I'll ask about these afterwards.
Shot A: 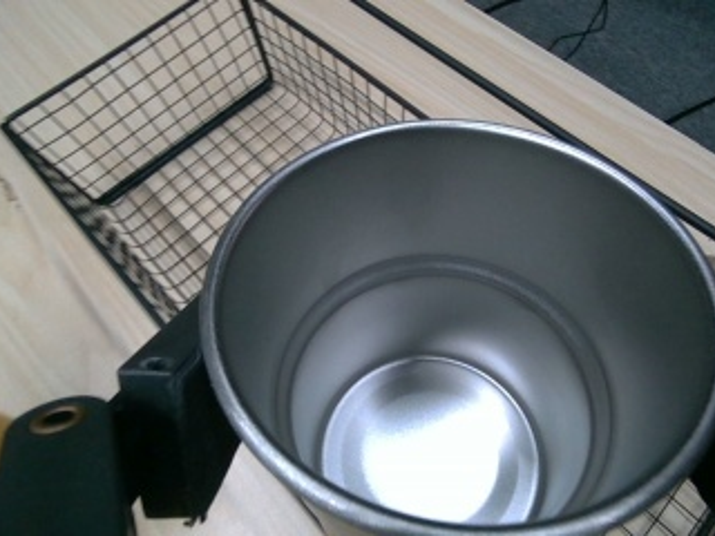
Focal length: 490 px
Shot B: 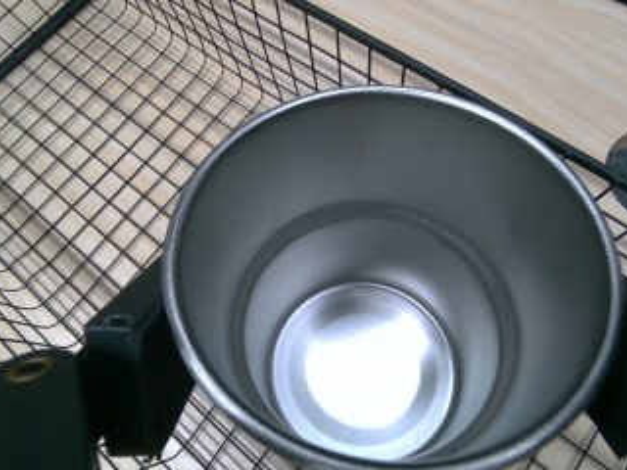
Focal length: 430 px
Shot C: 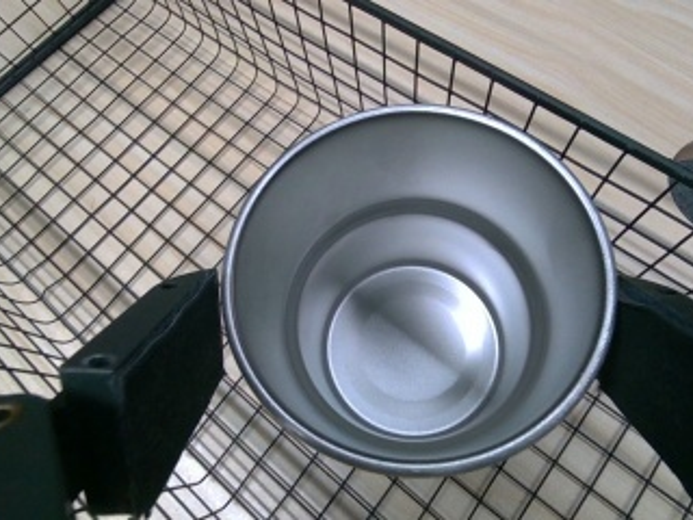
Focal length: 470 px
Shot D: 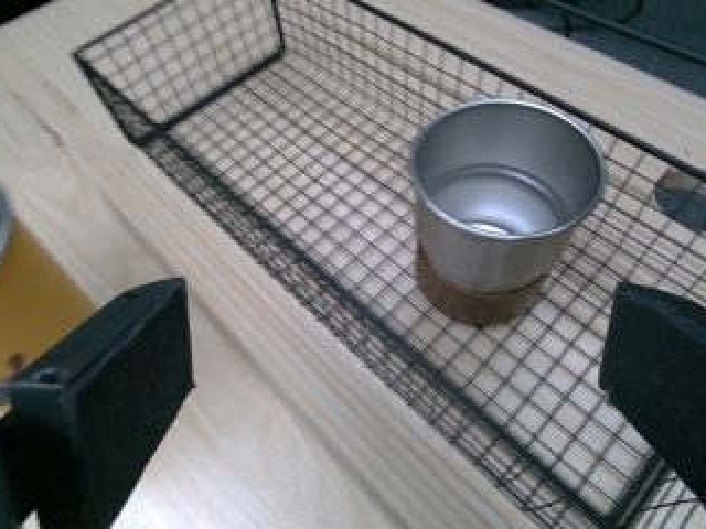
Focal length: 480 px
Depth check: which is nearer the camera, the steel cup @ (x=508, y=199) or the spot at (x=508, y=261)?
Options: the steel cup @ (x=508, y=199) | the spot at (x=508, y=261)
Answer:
the spot at (x=508, y=261)
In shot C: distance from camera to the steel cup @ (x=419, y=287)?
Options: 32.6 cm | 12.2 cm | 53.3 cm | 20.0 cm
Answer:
12.2 cm
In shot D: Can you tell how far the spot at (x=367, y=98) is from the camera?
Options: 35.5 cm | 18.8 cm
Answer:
35.5 cm
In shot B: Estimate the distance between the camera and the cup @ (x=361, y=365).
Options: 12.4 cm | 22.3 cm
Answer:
12.4 cm
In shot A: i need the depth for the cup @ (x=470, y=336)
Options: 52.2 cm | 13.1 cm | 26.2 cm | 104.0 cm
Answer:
13.1 cm
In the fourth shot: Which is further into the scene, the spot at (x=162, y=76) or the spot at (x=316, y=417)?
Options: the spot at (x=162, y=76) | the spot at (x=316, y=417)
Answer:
the spot at (x=162, y=76)
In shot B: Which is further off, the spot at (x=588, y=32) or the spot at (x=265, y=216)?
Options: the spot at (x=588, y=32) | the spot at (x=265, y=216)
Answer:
the spot at (x=588, y=32)
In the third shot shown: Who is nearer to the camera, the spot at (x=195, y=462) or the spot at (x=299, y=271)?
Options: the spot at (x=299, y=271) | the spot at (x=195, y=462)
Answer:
the spot at (x=299, y=271)
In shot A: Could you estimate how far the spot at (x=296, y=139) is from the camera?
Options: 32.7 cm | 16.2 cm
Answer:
32.7 cm
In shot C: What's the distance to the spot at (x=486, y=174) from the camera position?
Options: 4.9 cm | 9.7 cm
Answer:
9.7 cm
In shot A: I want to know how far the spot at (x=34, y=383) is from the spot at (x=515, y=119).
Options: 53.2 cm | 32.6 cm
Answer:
32.6 cm
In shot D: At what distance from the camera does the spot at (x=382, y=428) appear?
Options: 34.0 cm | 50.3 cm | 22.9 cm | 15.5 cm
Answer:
22.9 cm
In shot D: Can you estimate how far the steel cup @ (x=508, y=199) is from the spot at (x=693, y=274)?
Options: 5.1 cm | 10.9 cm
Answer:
10.9 cm
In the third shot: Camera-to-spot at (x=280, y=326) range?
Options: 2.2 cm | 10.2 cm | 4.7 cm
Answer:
10.2 cm
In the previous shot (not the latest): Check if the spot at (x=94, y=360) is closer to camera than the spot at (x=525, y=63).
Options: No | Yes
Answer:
Yes
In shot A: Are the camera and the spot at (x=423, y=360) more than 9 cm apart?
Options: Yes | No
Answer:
Yes
